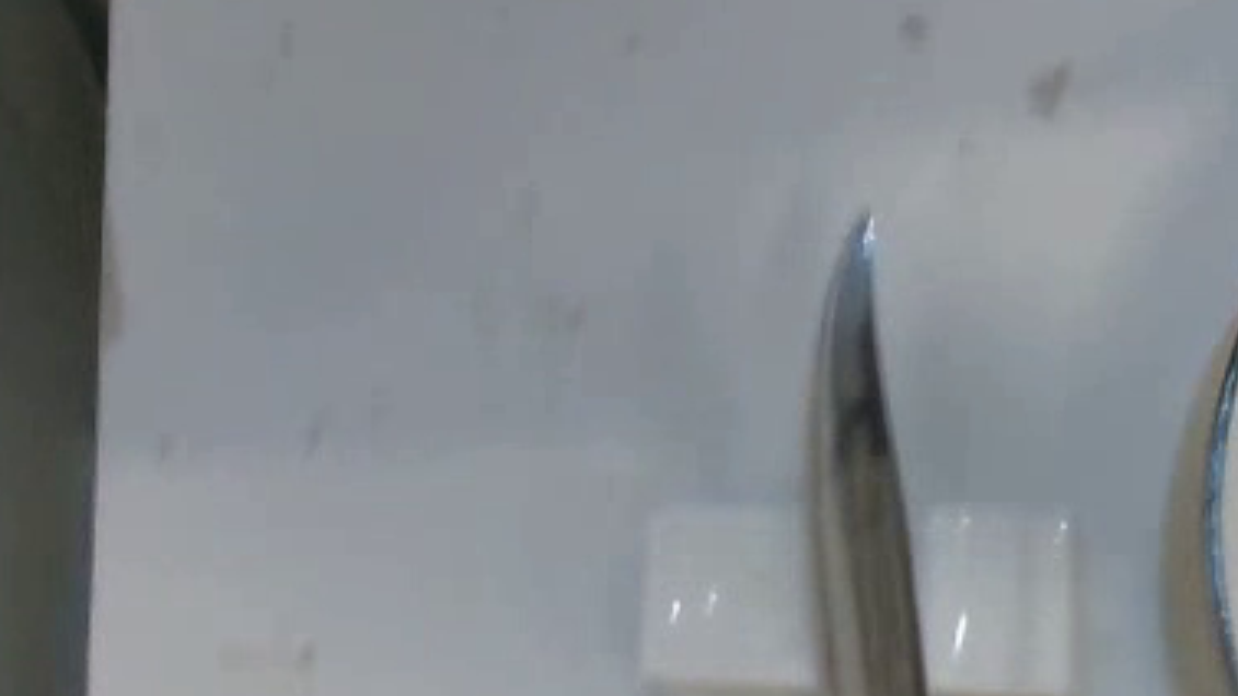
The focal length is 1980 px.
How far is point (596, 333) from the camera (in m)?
0.36
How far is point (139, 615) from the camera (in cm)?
38.0
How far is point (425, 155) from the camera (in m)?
0.38
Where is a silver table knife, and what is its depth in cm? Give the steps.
Pixel: (862, 517)
Opposite edges: (824, 674), (919, 667)
Apparent span = √((919 − 824)² + (674 − 667)²) = 95 px
Real span ≈ 1.7 cm
Distance = focal length × real span ÷ apparent span = 1980 × 1.7 ÷ 95 = 35.4 cm
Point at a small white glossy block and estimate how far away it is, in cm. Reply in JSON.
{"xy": [730, 582], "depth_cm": 33.3}
